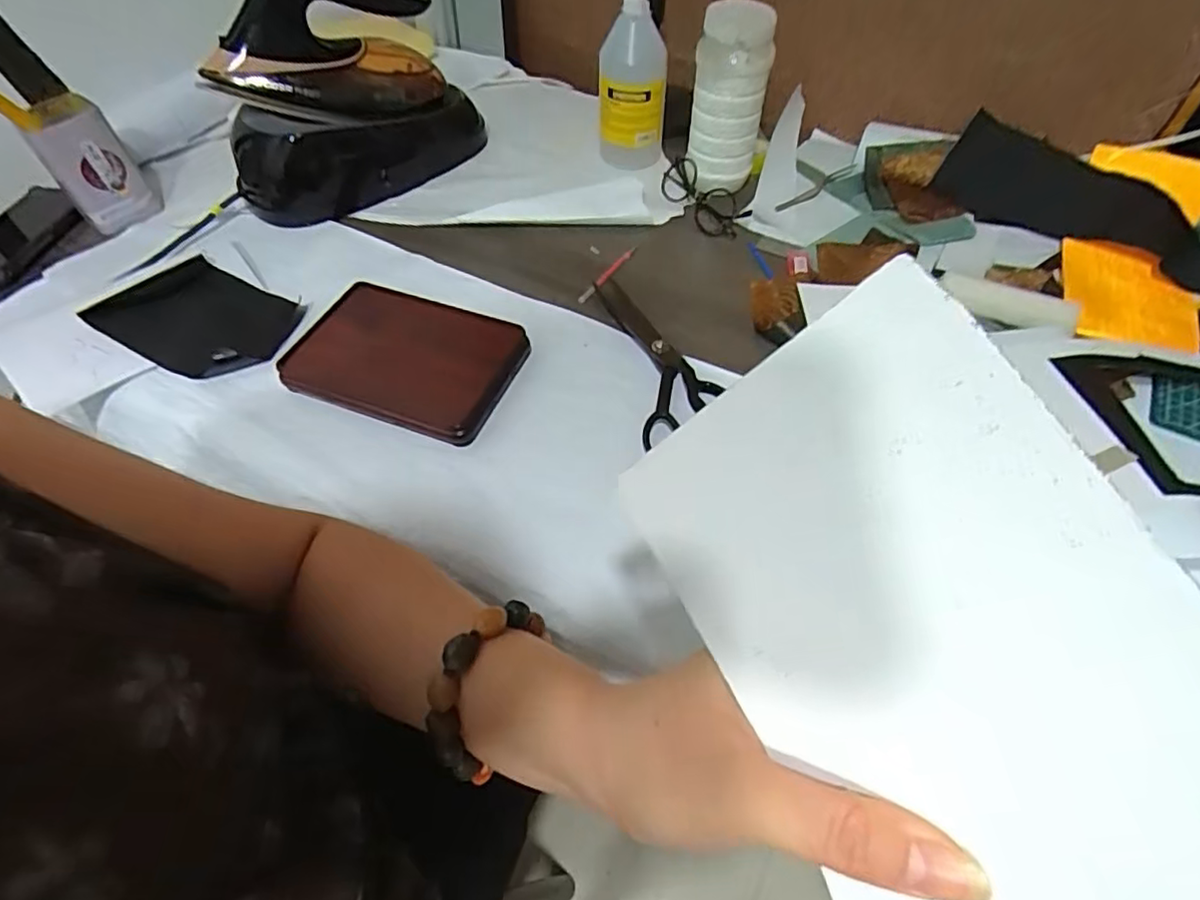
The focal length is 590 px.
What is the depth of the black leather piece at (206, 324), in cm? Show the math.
Endpoints: (78, 316), (306, 307)
True size ≈ 21.8 cm
Apparent size = sqrt((306 - 78)^2 + (316 - 307)^2) = 228 px
Depth = focal length * true size / apparent size = 590 * 21.8 / 228 = 56.4 cm
